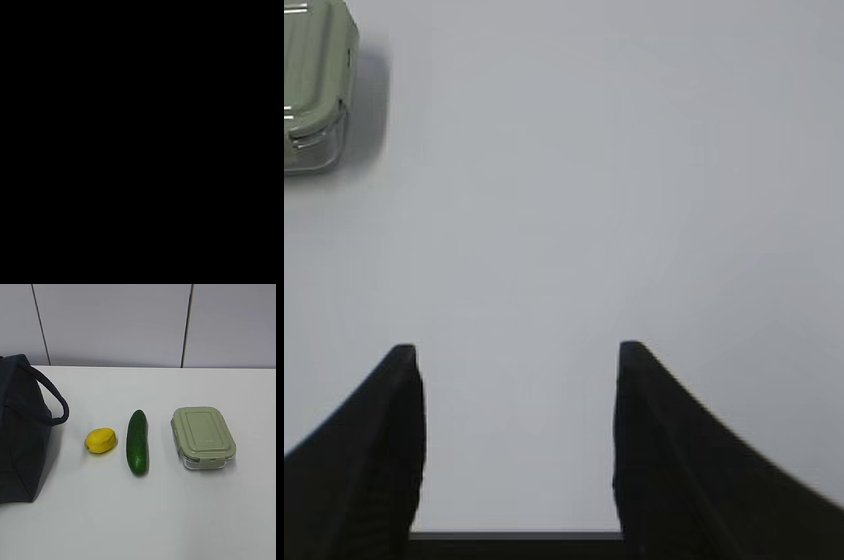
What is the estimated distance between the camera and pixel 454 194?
430 mm

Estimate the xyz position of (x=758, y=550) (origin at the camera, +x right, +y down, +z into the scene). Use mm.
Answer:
(18, 25, 64)

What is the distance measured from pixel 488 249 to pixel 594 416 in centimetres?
12.3

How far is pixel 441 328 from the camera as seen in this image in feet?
1.241

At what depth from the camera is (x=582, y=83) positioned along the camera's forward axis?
48.9 cm

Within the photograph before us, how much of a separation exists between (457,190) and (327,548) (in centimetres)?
38.2

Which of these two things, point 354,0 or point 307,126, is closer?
point 307,126

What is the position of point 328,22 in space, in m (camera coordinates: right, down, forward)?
(-0.159, -0.175, 0.434)

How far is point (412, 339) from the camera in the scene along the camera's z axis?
1.227 ft

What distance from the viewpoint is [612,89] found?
485 mm

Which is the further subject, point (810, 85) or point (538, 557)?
point (810, 85)

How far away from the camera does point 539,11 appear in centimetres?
53.2

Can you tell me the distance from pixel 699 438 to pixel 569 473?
0.262 metres

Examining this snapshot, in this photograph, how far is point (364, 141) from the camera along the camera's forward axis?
0.453 m

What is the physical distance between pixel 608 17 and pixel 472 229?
9.08 inches

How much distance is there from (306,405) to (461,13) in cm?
34.0

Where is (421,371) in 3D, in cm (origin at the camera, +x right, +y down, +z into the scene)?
(-7.9, 5.0, 36.4)

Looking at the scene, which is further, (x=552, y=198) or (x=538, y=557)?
(x=552, y=198)

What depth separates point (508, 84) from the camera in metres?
0.486

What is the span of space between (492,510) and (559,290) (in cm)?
13.0

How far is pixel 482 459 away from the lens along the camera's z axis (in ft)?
1.114
